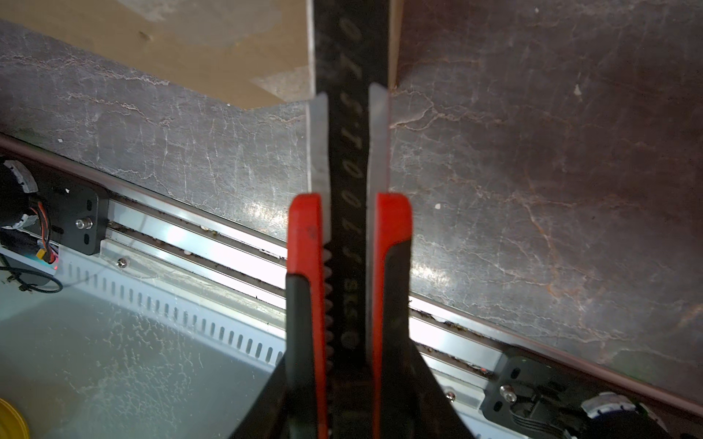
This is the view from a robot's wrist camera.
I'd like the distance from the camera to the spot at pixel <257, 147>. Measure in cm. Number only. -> 22.4
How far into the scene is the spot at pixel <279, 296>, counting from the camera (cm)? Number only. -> 24.7
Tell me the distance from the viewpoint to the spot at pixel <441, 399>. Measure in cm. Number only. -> 5.6
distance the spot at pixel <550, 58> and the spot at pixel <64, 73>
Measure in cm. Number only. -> 42.5
